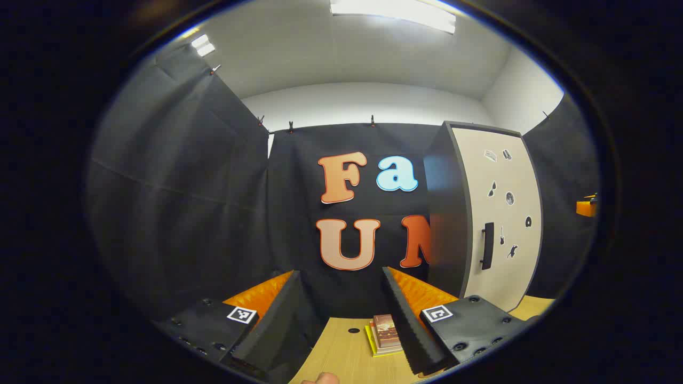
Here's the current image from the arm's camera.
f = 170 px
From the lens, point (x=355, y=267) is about 81 cm away.
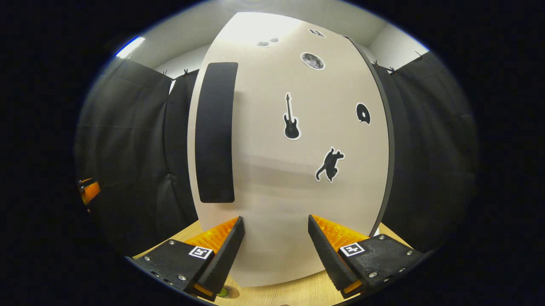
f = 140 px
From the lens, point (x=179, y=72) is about 93 cm away.
